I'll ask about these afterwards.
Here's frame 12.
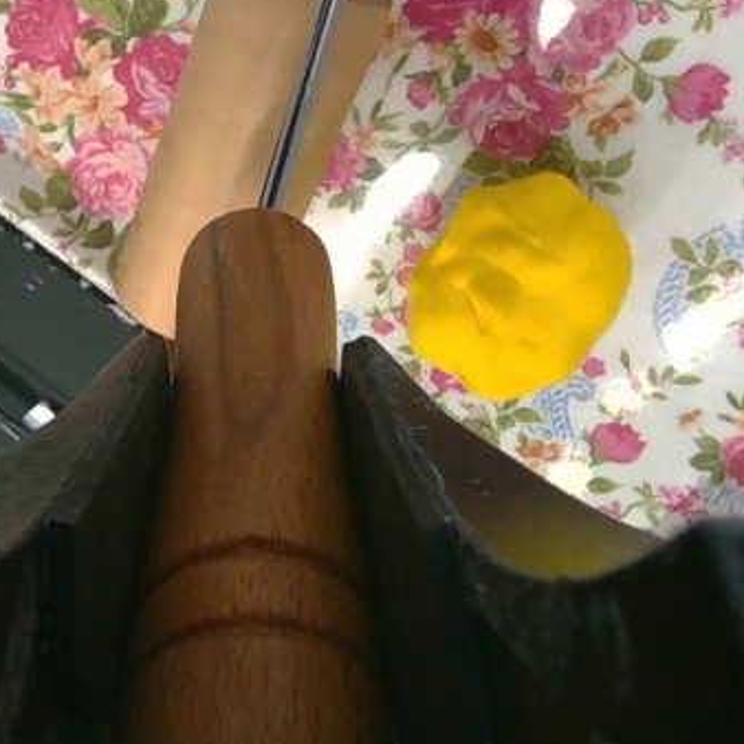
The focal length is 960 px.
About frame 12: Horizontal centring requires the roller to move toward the right.
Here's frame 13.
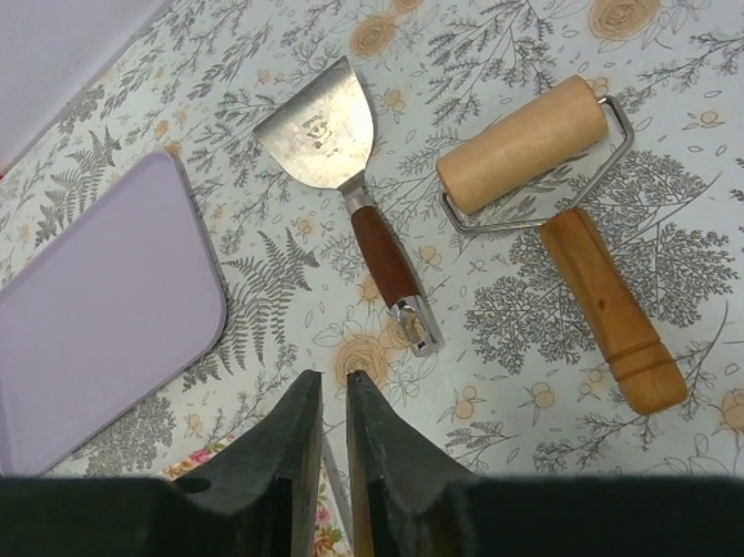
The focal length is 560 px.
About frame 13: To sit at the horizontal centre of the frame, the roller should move left.
